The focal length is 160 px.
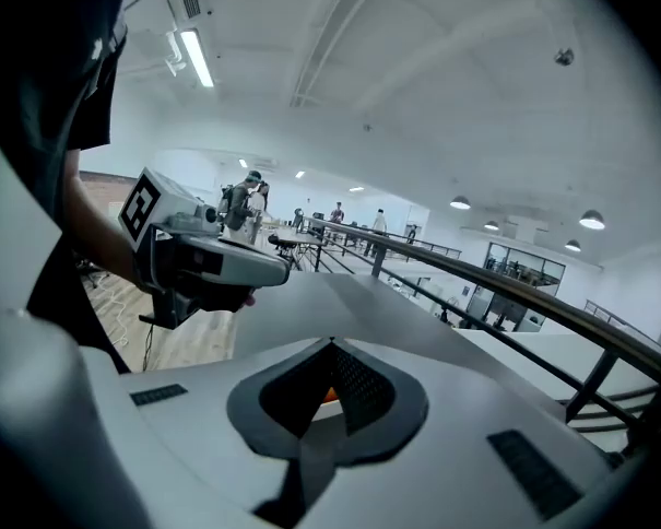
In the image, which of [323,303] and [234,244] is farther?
[323,303]

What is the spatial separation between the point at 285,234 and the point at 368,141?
3010mm

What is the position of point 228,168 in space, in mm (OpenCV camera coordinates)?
(-4098, -3823, 5501)

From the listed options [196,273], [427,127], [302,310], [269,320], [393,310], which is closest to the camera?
[196,273]

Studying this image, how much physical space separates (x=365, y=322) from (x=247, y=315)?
1.321ft

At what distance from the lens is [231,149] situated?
2724 mm

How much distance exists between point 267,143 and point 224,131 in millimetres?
978

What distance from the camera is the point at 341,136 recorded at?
122.59 inches

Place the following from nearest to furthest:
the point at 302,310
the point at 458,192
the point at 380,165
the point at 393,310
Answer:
the point at 302,310
the point at 393,310
the point at 380,165
the point at 458,192

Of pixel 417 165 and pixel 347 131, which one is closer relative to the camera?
pixel 347 131

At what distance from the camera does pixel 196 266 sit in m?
0.141

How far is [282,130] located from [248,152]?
84.6 centimetres

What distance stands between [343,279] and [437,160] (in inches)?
193.95

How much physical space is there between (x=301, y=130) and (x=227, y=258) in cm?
400.0

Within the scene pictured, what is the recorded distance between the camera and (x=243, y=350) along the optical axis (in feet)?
1.157

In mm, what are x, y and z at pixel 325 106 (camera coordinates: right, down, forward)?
(-130, -3415, 2755)

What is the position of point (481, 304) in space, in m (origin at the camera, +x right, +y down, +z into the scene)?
(6.421, 1.739, 5.515)

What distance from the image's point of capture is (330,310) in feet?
2.016

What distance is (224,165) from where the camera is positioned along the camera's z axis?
17.747 feet

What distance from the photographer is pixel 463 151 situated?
2792 mm

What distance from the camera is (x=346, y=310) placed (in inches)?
25.01

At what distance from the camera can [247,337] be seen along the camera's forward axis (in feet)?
1.305

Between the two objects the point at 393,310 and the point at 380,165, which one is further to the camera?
the point at 380,165
